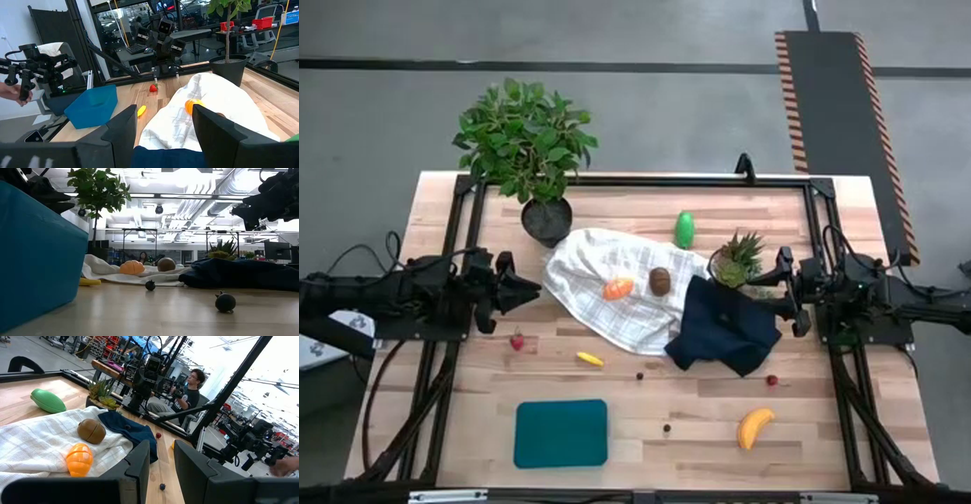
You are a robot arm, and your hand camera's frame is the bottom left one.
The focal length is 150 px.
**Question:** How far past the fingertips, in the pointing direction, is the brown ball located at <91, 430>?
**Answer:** 9.0 in

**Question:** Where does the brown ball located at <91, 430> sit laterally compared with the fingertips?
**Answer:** 5.8 in to the left

